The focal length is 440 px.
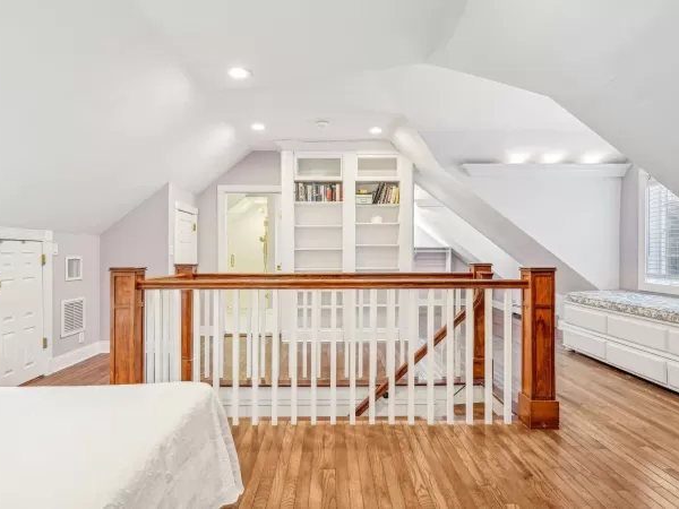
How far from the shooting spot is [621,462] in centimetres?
221

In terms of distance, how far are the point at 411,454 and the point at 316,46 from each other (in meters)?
2.52

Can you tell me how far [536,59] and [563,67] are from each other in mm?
138

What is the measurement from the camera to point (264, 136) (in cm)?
521

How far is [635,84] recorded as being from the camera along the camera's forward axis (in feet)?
7.14

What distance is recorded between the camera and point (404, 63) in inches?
123

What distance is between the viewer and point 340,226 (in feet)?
18.2

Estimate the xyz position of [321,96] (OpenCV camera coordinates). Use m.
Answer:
(-0.16, -1.39, 3.88)

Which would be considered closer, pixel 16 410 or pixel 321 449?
pixel 16 410

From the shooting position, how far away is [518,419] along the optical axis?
2.67 metres

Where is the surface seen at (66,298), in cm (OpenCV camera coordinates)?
(-270, 43, 432)

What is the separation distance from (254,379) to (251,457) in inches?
18.9

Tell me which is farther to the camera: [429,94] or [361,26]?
[429,94]

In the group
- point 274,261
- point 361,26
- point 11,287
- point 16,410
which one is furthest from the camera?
point 274,261

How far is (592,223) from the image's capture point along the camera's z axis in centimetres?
474

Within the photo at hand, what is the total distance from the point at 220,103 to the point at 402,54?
187cm

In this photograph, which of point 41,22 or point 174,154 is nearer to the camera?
point 41,22

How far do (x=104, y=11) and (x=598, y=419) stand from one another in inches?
146

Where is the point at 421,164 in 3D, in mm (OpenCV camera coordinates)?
(977, -1073, 5264)

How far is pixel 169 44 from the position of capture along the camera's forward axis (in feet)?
9.26

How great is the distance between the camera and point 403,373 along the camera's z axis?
3699mm

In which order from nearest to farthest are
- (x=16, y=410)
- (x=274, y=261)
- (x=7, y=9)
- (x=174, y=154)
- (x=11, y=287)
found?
(x=16, y=410)
(x=7, y=9)
(x=11, y=287)
(x=174, y=154)
(x=274, y=261)

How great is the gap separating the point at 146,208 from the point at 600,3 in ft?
14.9
